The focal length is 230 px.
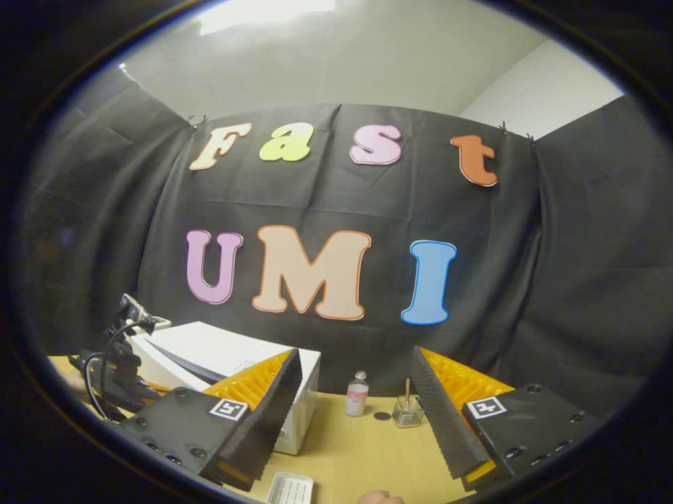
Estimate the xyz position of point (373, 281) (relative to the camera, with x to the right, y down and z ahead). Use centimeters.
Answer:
(10.3, 9.3, 61.6)

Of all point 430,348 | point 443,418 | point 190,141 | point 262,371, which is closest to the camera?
point 443,418

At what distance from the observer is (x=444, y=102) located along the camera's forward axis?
1151 mm

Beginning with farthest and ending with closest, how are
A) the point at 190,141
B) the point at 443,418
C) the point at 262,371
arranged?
the point at 190,141 → the point at 262,371 → the point at 443,418

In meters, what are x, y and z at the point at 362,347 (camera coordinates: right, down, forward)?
(0.074, 0.326, 0.612)

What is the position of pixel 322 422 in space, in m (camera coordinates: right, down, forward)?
(-0.055, 0.525, 0.439)

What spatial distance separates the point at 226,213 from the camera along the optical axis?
67.7 centimetres

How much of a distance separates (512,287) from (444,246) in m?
0.29

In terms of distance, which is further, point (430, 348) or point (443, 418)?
point (430, 348)

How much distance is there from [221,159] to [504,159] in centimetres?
103.2

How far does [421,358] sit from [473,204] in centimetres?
64.7

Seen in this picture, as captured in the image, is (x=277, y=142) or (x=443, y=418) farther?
(x=277, y=142)

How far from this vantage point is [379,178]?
62.5cm

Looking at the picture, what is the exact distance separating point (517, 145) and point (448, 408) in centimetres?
95.7

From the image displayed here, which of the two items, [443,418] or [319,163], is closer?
[443,418]

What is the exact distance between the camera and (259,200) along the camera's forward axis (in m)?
0.67

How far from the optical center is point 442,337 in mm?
584

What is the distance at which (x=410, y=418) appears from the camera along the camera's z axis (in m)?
0.41

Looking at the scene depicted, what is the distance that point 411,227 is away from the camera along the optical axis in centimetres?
60.5

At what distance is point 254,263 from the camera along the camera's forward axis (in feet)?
2.16

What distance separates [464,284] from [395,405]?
473 millimetres

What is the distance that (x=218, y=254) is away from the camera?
26.83 inches

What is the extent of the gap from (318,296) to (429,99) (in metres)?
1.67
